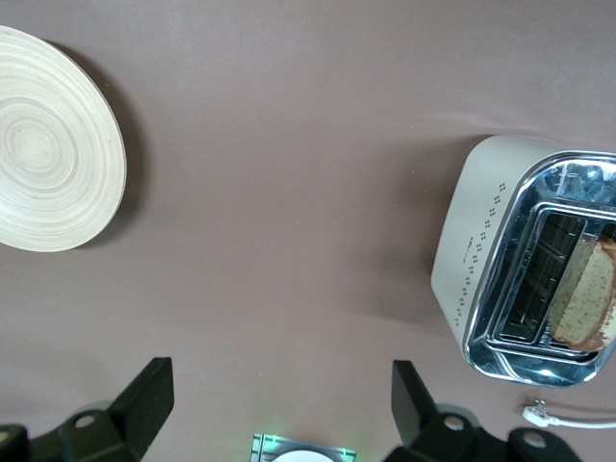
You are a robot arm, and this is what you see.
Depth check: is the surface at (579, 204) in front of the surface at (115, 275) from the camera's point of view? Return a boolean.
true
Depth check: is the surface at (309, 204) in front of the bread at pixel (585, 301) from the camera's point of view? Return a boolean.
false
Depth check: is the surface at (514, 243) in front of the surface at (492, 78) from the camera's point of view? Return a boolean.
true
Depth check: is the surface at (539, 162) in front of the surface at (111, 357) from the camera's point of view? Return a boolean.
true
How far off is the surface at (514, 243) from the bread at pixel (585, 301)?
8.1 centimetres
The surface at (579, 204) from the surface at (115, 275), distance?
62.6 centimetres
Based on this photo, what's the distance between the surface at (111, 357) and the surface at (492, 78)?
74.3 centimetres
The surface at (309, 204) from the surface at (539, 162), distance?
29.2 centimetres
